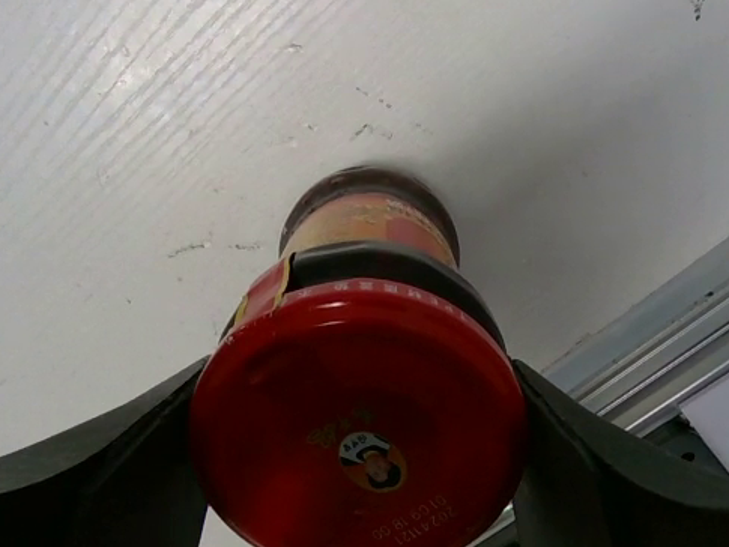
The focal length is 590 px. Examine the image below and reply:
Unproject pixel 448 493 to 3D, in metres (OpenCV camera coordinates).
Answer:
(0.017, 0.044, 0.113)

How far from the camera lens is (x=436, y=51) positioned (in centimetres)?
21.3

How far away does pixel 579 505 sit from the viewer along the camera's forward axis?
0.085 meters

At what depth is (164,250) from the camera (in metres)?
0.240

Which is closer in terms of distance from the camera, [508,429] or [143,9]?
[508,429]

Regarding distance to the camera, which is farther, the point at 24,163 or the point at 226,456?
the point at 24,163

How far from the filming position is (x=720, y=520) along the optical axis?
0.048 meters

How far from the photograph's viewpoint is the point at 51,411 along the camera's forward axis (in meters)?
0.267

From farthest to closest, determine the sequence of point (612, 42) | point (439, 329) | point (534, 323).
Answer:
point (534, 323), point (612, 42), point (439, 329)

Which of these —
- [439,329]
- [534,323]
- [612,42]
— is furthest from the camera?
[534,323]

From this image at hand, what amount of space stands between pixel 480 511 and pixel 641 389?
0.587ft

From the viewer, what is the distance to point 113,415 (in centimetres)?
10.4

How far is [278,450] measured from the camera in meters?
0.111

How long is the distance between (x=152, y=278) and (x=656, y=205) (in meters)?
0.205

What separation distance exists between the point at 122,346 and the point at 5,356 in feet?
0.171

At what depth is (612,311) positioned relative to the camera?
0.246 metres

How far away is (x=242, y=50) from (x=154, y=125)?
4.4 centimetres

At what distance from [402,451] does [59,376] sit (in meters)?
0.207

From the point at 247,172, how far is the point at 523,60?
0.110 meters

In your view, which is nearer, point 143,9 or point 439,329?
point 439,329

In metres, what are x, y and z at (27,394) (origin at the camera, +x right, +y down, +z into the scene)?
(-0.150, 0.054, 0.265)

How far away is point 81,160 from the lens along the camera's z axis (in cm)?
22.9

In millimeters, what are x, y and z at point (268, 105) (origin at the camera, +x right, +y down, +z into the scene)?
(-35, -61, 221)
